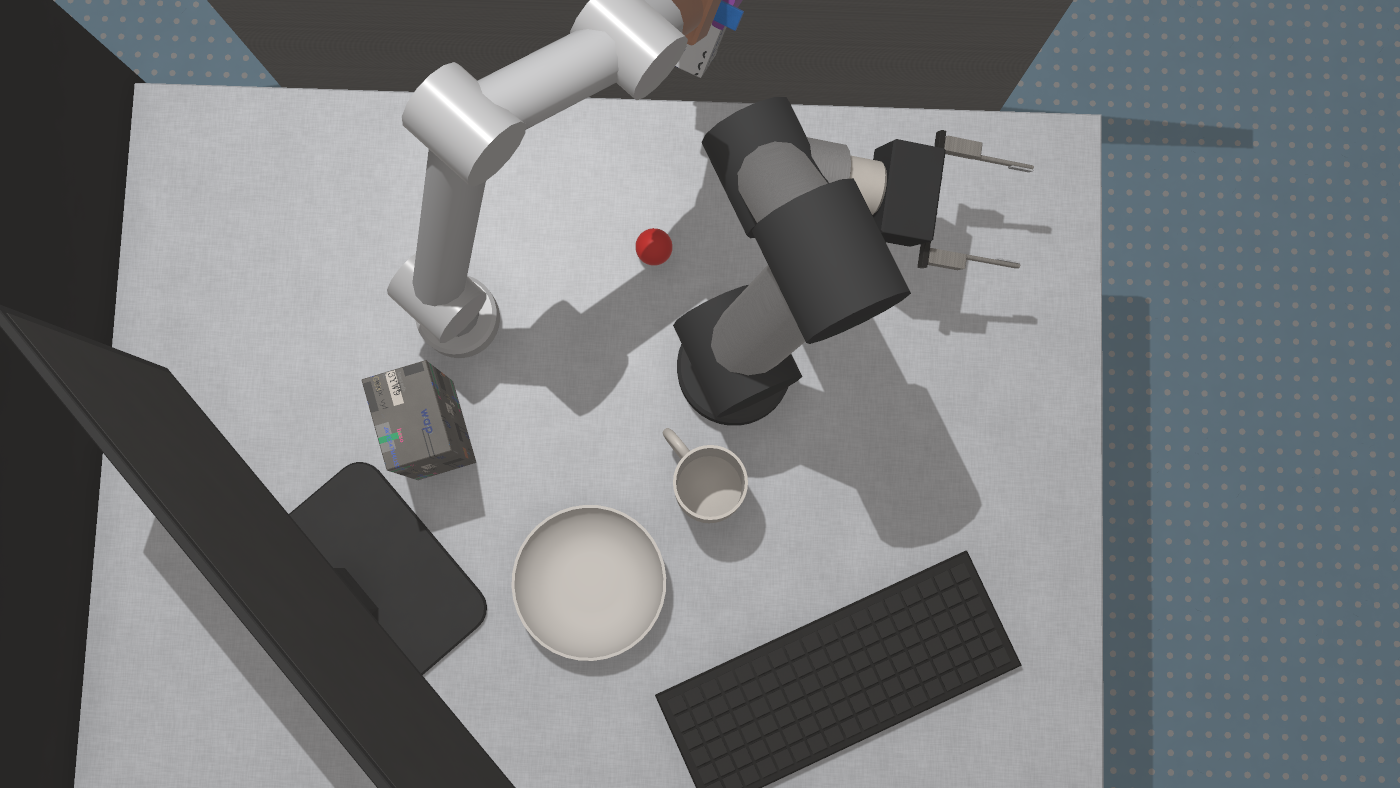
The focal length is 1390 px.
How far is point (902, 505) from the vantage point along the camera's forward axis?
58.03 inches

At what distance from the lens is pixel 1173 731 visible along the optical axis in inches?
80.25

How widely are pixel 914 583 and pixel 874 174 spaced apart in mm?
430

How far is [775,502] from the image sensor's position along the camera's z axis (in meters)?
1.474

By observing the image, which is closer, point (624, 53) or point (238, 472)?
point (624, 53)

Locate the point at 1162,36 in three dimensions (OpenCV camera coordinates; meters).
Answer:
(0.720, -0.557, 2.170)

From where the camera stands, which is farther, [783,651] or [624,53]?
[783,651]

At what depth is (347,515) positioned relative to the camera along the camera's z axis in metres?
1.460

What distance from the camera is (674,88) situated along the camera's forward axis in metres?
2.064

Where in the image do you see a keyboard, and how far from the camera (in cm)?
[839,678], 143.8 cm

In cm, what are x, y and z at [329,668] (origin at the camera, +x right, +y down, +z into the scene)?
(-28.8, 21.4, 108.5)

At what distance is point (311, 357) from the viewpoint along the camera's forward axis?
1.491m

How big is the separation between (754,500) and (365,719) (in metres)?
0.532

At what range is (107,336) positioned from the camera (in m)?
1.480

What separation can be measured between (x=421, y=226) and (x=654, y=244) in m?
0.315

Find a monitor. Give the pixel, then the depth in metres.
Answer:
(285,565), 1.204 metres

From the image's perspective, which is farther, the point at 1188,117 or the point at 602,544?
the point at 1188,117

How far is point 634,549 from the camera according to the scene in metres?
1.455

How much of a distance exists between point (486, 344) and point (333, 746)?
1.462ft
